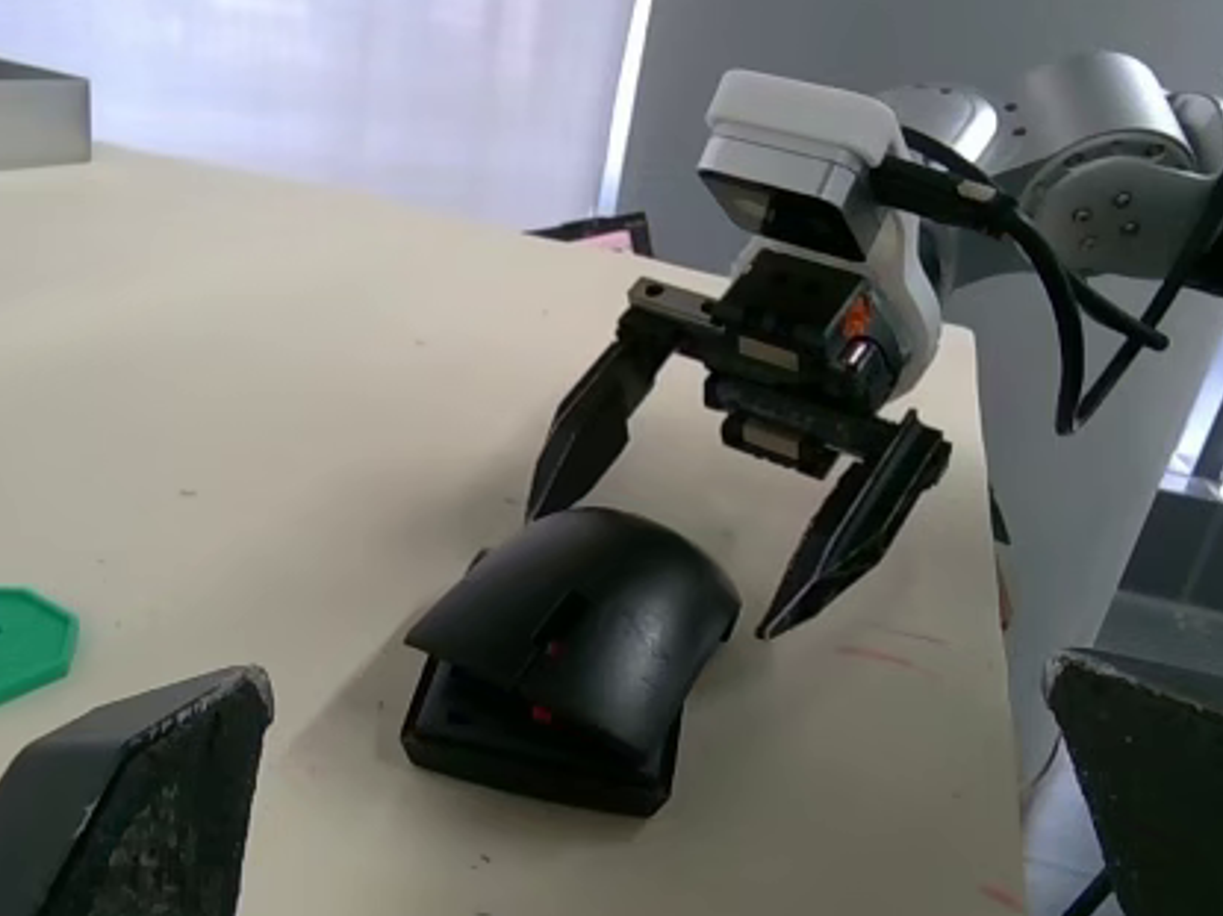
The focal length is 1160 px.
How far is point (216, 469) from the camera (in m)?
0.379
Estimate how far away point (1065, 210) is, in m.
0.374
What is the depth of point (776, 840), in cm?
24.8
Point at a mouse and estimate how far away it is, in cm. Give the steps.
Position in the image: (567, 649)
Endpoints: (435, 604), (682, 700)
Size in the image = √((682 - 435)² + (700 - 604)²) = 265 px
Physical size ≈ 6.0 cm
Distance from the camera = focal length × physical size / size in the image = 1160 × 6.0 / 265 = 26.3 cm
